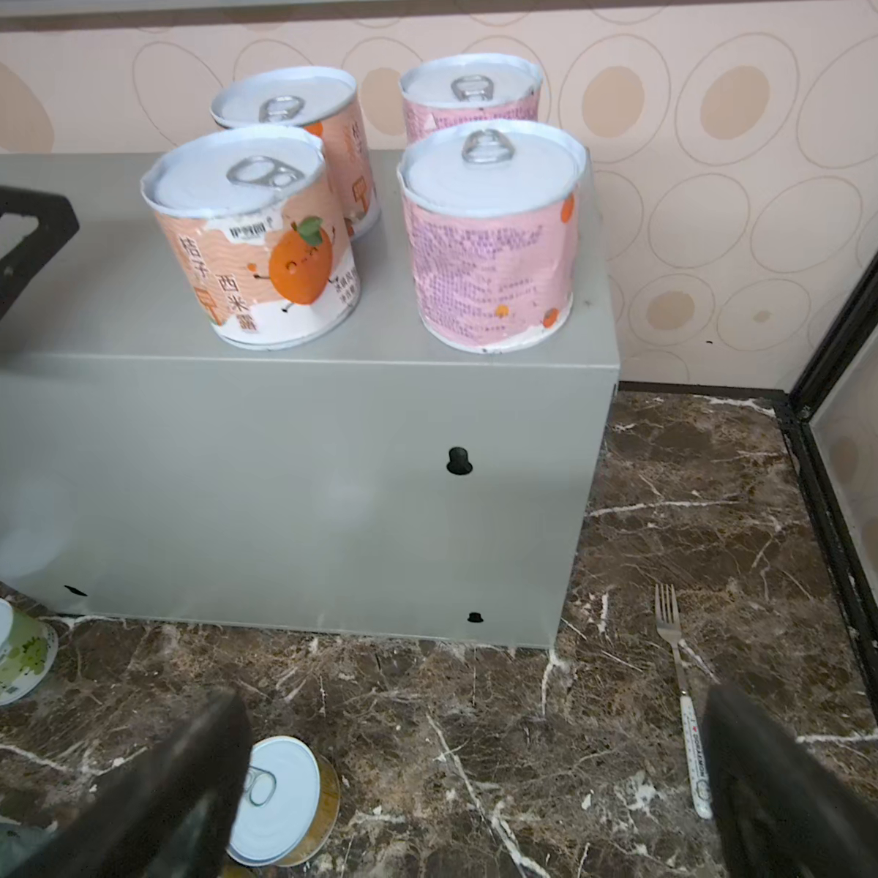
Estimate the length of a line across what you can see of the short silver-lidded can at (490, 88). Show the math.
Physical size ≈ 7.0 cm
Edges: (404, 105), (543, 78)
Size in the image = sqrt((543 - 404)^2 + (105 - 78)^2) = 142 px
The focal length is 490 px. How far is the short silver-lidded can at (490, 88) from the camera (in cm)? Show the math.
Depth = focal length * physical size / size in the image = 490 * 7.0 / 142 = 24.2 cm
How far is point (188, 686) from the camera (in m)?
0.473
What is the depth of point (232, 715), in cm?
9.1
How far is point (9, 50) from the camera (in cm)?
50.6
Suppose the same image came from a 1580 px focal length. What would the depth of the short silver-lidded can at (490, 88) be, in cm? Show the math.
Depth = focal length * physical size / size in the image = 1580 * 7.0 / 142 = 77.9 cm
